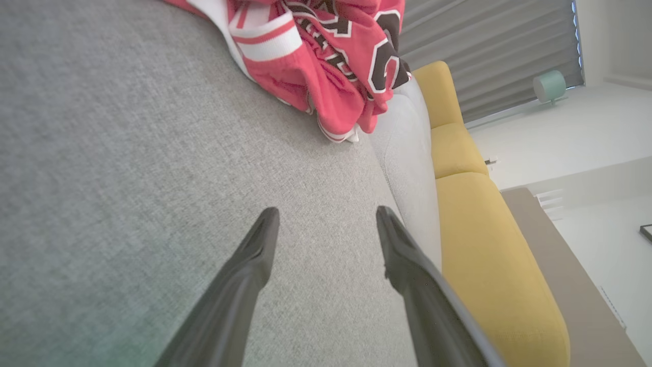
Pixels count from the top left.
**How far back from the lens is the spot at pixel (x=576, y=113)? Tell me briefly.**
Approximately 2.25 m.

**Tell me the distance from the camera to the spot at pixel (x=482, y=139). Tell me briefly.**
It's about 2.66 m away.

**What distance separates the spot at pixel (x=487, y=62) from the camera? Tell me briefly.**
It's roughly 2.96 m from the lens.

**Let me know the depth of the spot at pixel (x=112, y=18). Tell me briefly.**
It's about 0.10 m away.

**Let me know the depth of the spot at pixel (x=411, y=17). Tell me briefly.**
The camera is 2.92 m from the spot at pixel (x=411, y=17).

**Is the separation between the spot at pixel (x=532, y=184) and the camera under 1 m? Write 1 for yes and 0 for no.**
0

